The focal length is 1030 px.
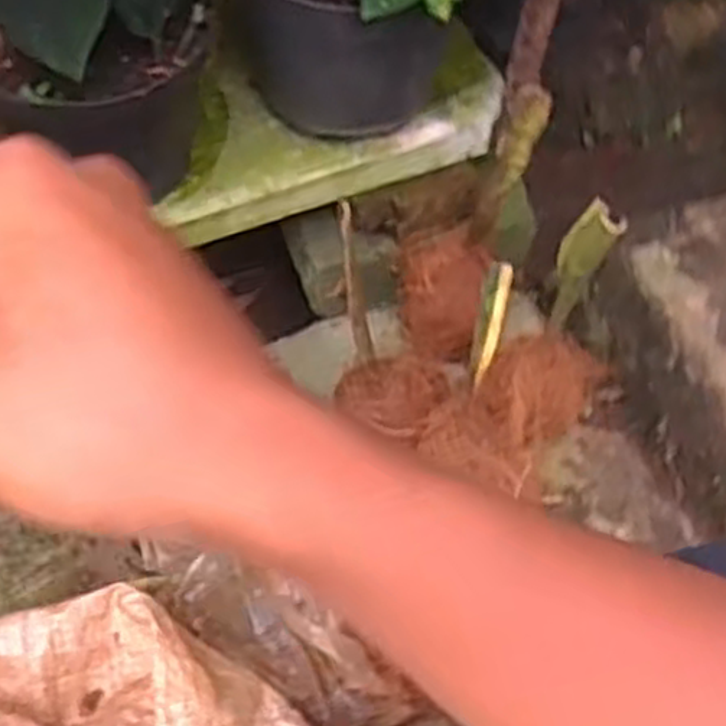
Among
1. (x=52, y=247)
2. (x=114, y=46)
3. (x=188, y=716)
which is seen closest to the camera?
(x=52, y=247)

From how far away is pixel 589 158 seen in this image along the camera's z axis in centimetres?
119.3

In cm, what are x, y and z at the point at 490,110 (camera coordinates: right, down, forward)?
(10.1, -19.9, 87.9)

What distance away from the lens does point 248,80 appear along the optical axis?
0.858m

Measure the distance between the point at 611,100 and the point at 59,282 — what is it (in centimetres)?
104.0

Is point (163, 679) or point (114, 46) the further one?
point (114, 46)

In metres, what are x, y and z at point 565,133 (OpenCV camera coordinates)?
(0.218, -0.242, 1.181)

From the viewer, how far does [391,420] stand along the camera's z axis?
77.4cm

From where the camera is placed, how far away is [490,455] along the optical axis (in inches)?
30.51

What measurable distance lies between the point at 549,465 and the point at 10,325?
0.704m

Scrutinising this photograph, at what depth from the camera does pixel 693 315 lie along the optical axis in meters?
0.990

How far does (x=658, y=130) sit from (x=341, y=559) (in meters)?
1.089

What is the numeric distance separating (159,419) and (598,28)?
1032 millimetres

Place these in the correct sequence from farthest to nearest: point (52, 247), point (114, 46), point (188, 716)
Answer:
point (114, 46), point (188, 716), point (52, 247)

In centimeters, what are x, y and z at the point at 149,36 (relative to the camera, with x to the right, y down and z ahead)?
(-14.1, -20.9, 71.4)

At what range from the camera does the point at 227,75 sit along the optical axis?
87.7 cm

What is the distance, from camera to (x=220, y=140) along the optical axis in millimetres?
849

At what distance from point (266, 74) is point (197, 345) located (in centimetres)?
64.6

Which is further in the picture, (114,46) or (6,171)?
(114,46)

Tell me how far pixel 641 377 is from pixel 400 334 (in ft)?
0.844

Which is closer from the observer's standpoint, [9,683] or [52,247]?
[52,247]

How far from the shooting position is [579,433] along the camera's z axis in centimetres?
90.1

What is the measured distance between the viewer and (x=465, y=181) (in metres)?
0.888
